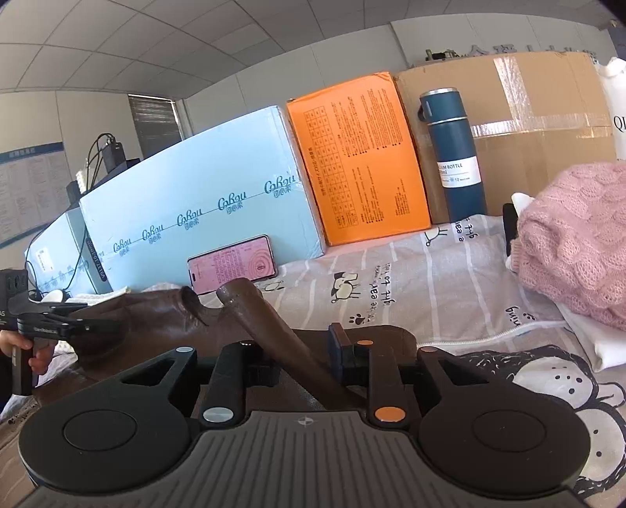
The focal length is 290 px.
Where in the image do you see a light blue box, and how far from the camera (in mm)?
(196, 203), 474 mm

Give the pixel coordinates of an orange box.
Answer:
(360,160)

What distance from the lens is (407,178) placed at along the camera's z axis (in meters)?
0.45

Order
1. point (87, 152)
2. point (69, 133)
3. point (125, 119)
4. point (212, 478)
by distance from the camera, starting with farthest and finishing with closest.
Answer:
point (125, 119)
point (87, 152)
point (69, 133)
point (212, 478)

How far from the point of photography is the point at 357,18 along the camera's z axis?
102.74 inches

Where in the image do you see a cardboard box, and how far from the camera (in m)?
(528, 129), 0.330 m

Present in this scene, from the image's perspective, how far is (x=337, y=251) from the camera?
510 millimetres

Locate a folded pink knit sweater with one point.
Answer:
(571, 246)

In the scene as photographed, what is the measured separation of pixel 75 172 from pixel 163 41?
4.959ft

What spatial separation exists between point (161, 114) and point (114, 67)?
4.709 feet

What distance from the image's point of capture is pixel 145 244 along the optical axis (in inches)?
19.63

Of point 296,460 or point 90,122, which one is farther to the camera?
point 90,122

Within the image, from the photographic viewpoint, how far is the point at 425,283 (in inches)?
10.98

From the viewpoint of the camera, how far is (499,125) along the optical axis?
13.81 inches

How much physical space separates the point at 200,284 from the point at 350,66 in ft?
12.60

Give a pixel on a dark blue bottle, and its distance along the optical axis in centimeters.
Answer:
(454,156), 34.7 centimeters

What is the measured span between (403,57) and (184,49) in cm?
270.0

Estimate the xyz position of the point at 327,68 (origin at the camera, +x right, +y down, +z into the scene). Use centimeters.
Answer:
(31.5, -255.4, 328.4)

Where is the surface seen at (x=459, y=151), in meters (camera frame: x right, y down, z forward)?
(0.213, -0.149, 0.340)

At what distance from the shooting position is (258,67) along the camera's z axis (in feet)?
11.27

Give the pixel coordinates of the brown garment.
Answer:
(266, 324)

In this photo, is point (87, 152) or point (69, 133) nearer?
point (69, 133)

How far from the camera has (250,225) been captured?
483 mm
